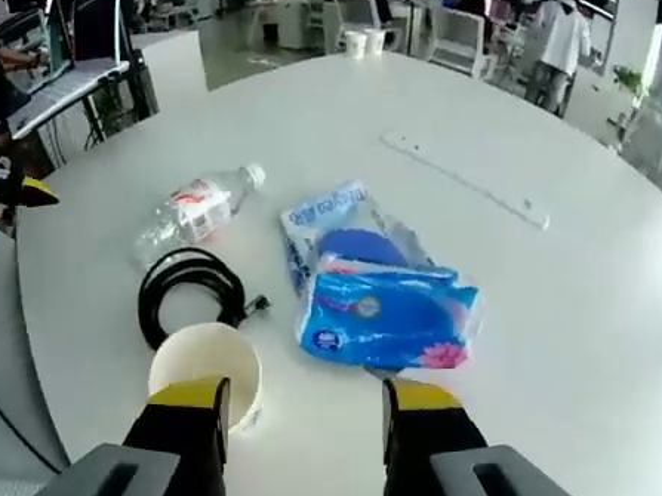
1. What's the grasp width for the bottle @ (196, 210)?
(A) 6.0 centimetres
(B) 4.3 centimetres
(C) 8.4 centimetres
A
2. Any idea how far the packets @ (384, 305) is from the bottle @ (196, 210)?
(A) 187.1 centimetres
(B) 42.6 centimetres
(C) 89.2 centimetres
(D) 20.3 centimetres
D
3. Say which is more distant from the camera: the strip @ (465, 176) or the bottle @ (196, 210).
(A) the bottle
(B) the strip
B
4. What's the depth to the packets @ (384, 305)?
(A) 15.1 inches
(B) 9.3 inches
B
